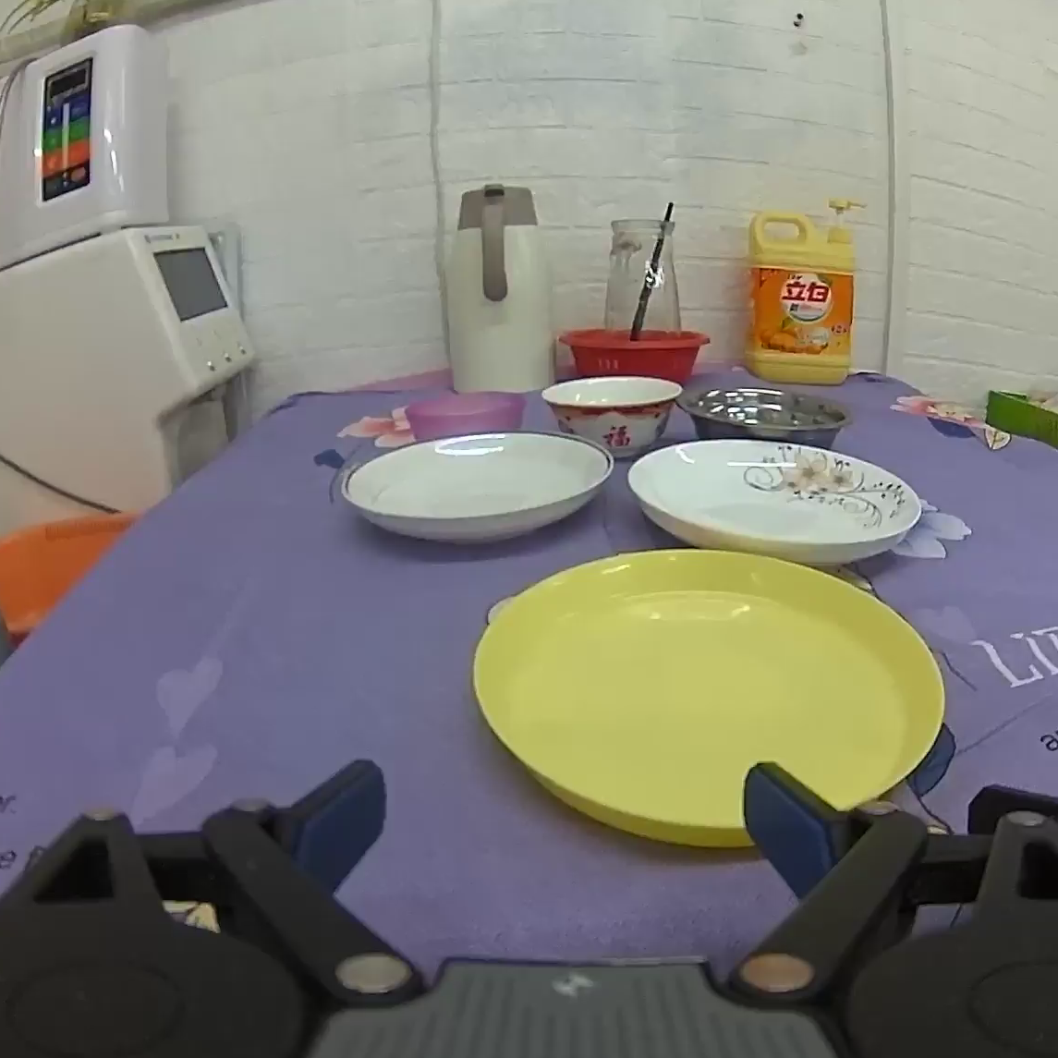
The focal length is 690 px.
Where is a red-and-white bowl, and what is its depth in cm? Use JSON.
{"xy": [611, 415], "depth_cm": 49.6}
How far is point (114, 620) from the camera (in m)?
0.327
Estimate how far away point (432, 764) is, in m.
0.237
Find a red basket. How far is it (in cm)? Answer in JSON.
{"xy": [634, 352], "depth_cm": 74.1}
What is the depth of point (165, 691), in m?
0.271
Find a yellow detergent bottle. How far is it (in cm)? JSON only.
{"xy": [803, 301], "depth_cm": 79.9}
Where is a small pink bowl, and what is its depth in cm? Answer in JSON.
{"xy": [466, 415], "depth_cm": 50.5}
